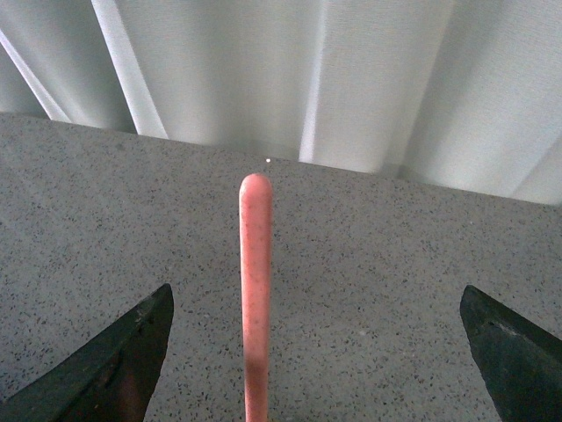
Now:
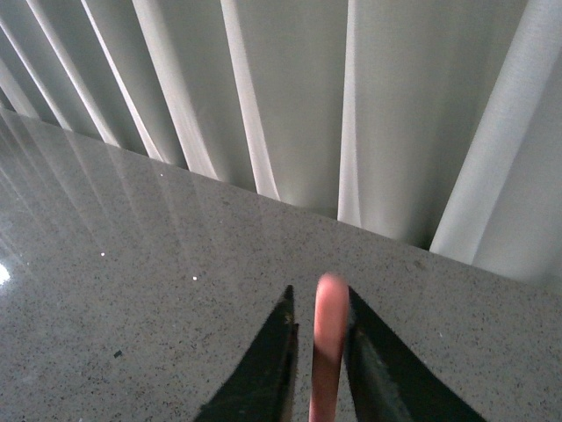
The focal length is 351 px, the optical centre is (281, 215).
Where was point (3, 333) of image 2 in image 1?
out of view
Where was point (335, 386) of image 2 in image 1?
on the gripper
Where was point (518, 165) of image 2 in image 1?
[131, 30]
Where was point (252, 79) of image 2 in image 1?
out of view
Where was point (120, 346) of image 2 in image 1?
out of view
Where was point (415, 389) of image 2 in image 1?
on the gripper
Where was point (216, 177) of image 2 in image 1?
out of view
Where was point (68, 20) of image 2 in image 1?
out of view
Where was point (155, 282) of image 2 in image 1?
out of view
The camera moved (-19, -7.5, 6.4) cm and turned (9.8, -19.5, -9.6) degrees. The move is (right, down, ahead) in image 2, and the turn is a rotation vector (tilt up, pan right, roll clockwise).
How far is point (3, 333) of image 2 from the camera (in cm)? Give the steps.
Match in image 1: out of view, so can't triangulate
Depth by eye: about 38.7 cm
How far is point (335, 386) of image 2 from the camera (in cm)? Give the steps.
Match in image 1: it moves with the camera, so can't triangulate
Depth by eye: about 9.0 cm
